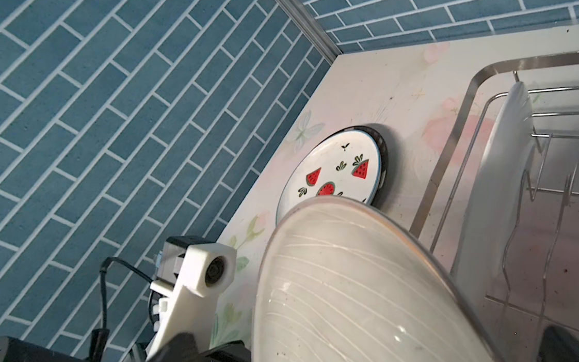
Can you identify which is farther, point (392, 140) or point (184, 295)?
point (392, 140)

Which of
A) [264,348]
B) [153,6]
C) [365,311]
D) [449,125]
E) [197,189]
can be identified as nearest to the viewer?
[365,311]

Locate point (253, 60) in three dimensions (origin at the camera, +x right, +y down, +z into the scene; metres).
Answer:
(-0.076, -0.258, 0.810)

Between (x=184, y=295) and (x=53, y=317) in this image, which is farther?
(x=53, y=317)

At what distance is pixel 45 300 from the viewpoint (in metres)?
0.718

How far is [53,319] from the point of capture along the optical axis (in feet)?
2.391

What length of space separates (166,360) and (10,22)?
719 mm

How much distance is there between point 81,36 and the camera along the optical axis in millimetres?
666

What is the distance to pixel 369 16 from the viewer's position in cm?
69.2

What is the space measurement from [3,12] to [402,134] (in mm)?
638

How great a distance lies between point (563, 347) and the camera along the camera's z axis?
0.077 meters

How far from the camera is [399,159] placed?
505 millimetres

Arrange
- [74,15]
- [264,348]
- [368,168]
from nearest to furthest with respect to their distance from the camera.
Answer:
[264,348] < [368,168] < [74,15]

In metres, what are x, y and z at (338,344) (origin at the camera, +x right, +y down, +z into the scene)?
(0.028, 0.080, 0.189)

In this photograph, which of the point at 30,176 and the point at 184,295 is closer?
the point at 184,295

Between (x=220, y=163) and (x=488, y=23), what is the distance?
602mm

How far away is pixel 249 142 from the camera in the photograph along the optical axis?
2.760 feet

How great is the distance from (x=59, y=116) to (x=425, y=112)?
612 millimetres

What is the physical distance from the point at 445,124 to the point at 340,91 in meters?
0.314

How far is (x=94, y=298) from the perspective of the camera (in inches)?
29.62

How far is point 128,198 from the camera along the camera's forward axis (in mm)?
746

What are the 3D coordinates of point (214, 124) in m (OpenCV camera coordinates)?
(-0.152, -0.116, 0.796)

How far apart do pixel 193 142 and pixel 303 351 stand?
2.065ft
